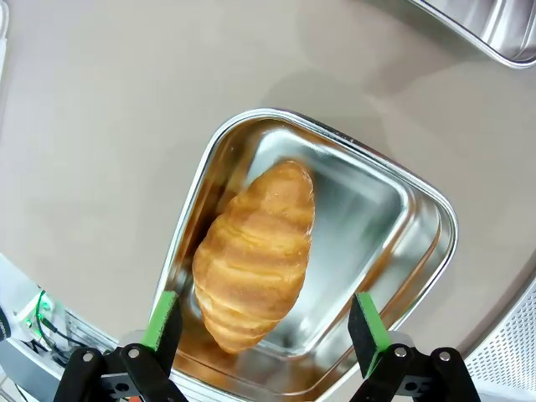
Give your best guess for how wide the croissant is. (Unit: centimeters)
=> 6.3
